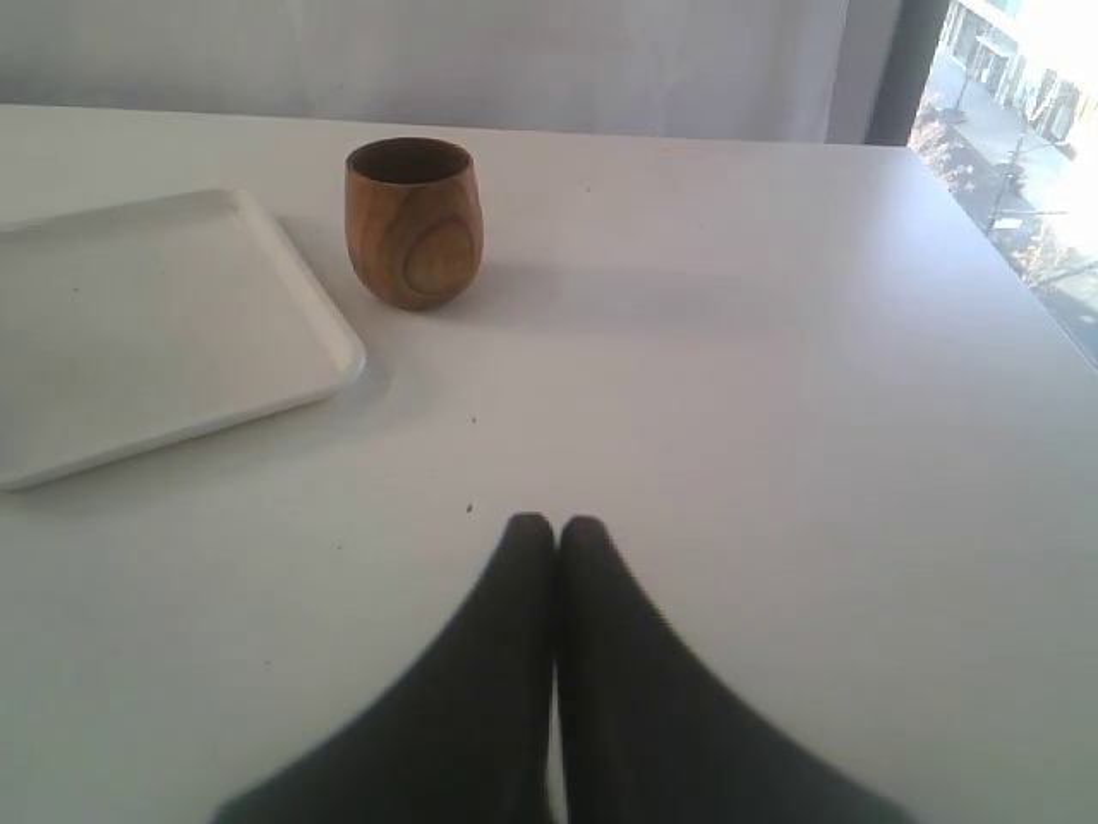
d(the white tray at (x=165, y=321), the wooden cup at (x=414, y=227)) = 6 inches.
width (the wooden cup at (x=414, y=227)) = 3 inches.
